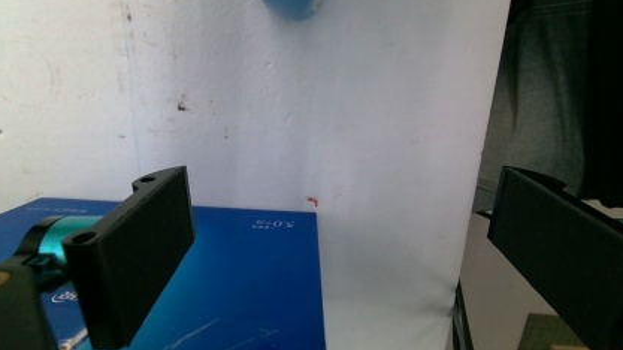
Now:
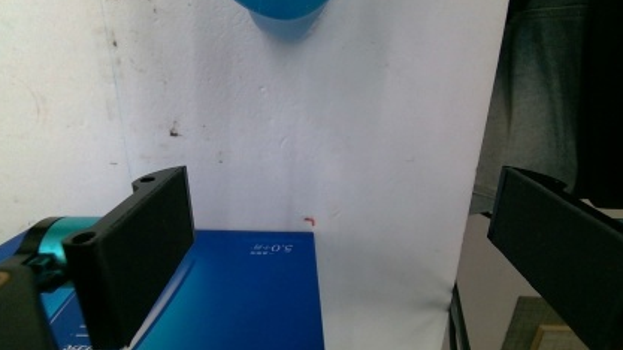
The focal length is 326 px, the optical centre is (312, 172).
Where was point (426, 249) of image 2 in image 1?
[430, 234]
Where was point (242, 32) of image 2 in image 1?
[252, 8]
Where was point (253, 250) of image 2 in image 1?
[254, 224]
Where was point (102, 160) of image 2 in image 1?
[110, 133]
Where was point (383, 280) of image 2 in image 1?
[386, 266]
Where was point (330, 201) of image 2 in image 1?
[334, 181]
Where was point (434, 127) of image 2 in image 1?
[438, 108]
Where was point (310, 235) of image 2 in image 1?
[312, 215]
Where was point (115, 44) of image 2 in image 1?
[129, 17]
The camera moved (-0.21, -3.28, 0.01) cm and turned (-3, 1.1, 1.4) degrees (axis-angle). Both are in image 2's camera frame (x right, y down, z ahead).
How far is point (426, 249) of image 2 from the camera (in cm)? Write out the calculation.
In image 1: (430, 234)
Lens distortion: small
Without the rotation = (430, 234) rotated by (3, -1.1, -1.4) degrees = (423, 213)
Shift in y = 213 - 249 = -36 px
Pixels from centre = 213 - 172 = 41 px
Depth = (focal length * move down - pixels from centre * move ahead) / shift = (326 * (-3.28) - 41 * 0.01) / (-36) = (-1069.28 - 0.41) / (-36) = -1069.69 / (-36) = 29.7 cm
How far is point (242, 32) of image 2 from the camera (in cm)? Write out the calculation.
In image 1: (252, 8)
Lens distortion: small
Without the rotation = (252, 8) rotated by (3, -1.1, -1.4) degrees = (239, -13)
Shift in y = -13 - 32 = -45 px
Pixels from centre = -13 - 172 = -185 px
Depth = (focal length * move down - pixels from centre * move ahead) / shift = (326 * (-3.28) - (-185) * 0.01) / (-45) = (-1069.28 - (-1.85)) / (-45) = -1067.43 / (-45) = 23.7 cm
